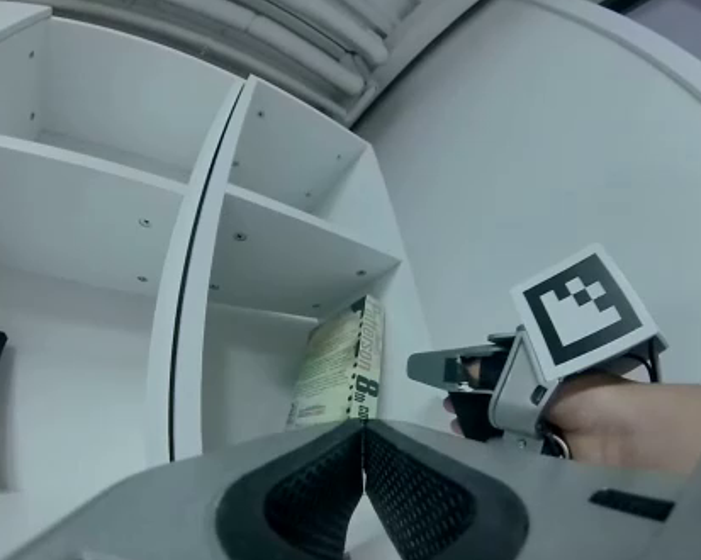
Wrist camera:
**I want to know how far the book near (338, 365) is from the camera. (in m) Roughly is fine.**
It's roughly 0.34 metres from the lens.

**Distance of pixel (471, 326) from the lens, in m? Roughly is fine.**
That's 0.61 metres.

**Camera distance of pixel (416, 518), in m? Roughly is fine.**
0.06 metres, roughly.

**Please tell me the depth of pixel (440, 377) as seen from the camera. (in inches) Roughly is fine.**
The camera is 7 inches from pixel (440, 377).

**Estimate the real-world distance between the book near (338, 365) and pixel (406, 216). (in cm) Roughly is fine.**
I'd say 66 centimetres.

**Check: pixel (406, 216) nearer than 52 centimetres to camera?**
No.

